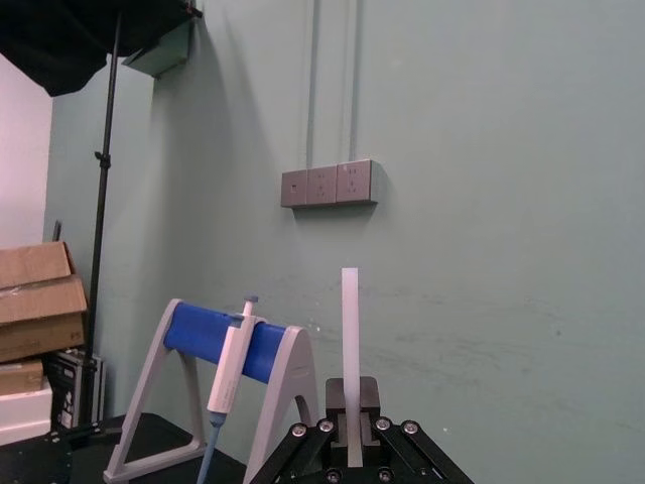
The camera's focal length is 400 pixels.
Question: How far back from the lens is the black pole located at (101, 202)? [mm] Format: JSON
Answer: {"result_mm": 1086}

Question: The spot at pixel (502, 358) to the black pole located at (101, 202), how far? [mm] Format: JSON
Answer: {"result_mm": 1057}

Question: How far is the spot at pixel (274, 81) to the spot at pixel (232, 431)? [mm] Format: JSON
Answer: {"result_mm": 965}

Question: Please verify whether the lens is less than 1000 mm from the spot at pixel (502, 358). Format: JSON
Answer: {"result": true}

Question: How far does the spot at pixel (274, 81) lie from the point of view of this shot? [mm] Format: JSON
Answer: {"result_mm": 1080}

